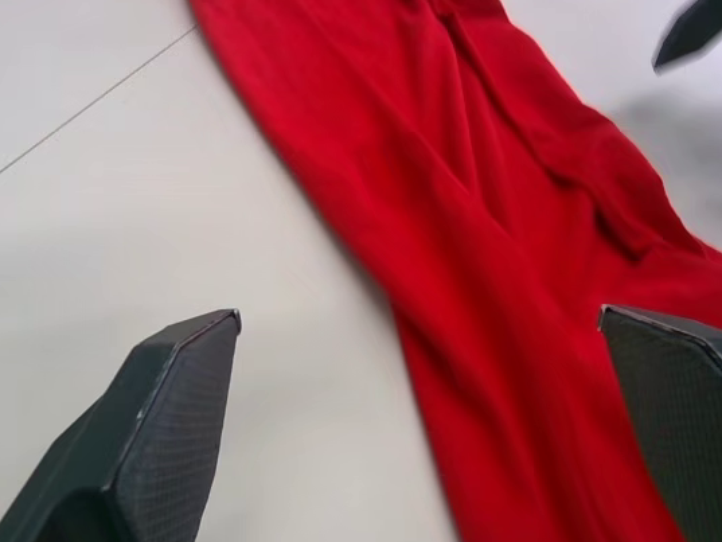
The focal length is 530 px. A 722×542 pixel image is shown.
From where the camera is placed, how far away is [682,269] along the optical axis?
0.242 m

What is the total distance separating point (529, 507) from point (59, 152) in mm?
225

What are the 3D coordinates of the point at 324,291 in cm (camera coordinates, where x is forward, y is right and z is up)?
(20.1, -1.4, -0.8)

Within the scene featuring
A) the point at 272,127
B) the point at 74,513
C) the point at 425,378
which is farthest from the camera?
the point at 272,127

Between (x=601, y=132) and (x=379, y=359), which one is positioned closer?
(x=379, y=359)

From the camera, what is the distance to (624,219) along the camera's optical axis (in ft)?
0.835

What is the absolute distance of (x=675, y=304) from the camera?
0.761ft

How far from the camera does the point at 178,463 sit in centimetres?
6.9

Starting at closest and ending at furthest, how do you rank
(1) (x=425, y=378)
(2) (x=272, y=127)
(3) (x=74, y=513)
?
(3) (x=74, y=513) → (1) (x=425, y=378) → (2) (x=272, y=127)

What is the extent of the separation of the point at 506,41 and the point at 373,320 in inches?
8.49

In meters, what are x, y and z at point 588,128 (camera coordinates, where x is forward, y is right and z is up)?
(0.287, 0.123, 0.077)

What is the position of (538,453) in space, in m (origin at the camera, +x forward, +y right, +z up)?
(0.175, 0.059, -0.061)

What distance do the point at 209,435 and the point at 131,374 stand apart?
0.063 feet

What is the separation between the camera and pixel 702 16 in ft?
0.881

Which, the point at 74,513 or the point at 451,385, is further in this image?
the point at 451,385

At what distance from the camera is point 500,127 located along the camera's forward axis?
0.926ft

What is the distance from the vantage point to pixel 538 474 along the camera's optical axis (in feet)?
0.565

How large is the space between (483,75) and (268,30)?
12.1cm

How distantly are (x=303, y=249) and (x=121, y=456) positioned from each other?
0.157 metres

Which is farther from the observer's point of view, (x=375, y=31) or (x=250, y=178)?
(x=375, y=31)

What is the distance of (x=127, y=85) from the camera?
250mm

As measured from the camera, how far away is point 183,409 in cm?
7.1

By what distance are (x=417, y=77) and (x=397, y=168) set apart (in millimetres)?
72
